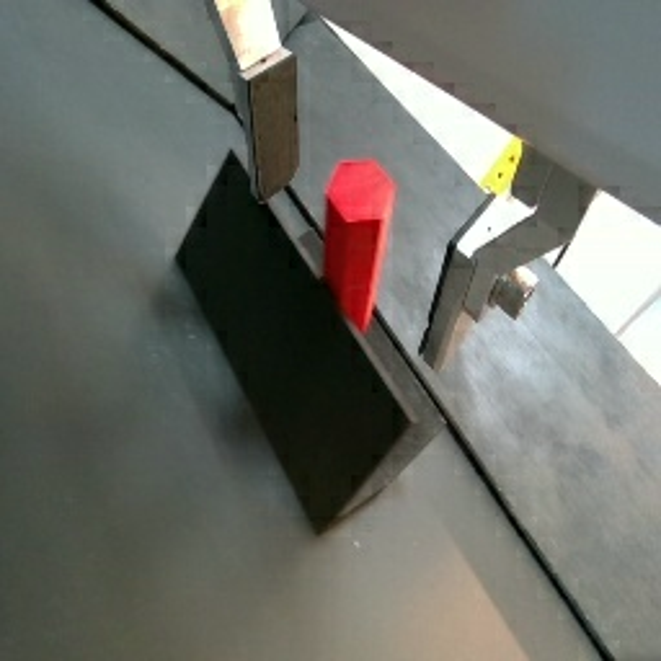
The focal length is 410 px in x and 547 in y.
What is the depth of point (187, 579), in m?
0.102
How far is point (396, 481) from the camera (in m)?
0.220
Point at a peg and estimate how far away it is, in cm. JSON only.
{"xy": [352, 241], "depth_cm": 13.1}
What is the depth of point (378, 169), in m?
0.134
